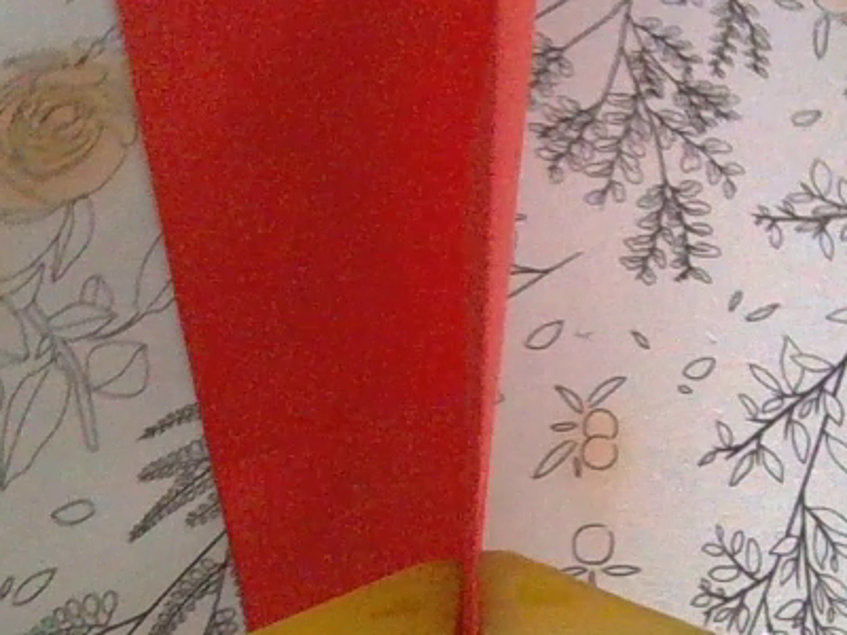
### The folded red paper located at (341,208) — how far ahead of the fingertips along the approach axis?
approx. 0.049m

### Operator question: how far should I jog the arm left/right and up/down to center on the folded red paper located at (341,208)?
0.019m left; 0.029m up

